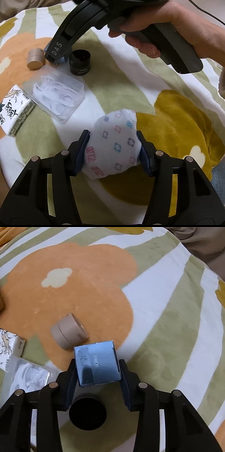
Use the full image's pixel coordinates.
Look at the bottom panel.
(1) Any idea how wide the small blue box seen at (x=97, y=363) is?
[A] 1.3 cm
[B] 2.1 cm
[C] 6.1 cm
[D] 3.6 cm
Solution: [D]
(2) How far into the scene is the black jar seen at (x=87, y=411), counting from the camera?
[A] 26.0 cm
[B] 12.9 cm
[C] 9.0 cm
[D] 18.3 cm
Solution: [C]
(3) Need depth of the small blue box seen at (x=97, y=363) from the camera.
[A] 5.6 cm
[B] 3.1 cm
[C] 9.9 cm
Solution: [C]
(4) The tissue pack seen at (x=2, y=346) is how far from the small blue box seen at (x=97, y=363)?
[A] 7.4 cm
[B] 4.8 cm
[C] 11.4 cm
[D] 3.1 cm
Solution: [C]
